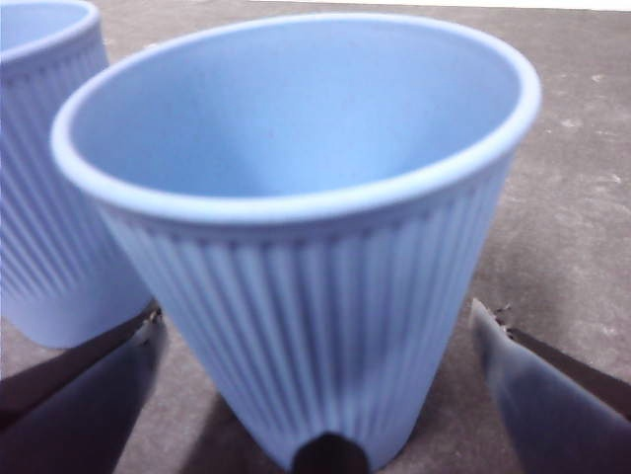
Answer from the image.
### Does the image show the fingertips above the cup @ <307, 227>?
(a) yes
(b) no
(b)

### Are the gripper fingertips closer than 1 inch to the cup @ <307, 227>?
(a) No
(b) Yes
(a)

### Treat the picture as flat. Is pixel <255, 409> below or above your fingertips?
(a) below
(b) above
(a)

